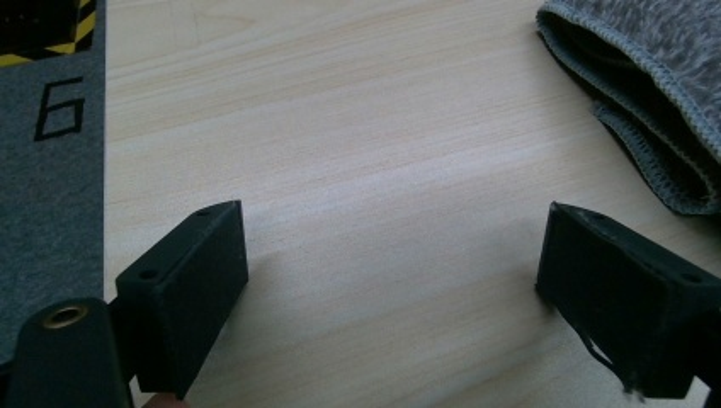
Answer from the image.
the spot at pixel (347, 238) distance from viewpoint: 10.9 centimetres
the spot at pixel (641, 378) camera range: 6.3 centimetres
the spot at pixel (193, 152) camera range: 12.5 centimetres
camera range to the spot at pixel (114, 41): 15.2 centimetres
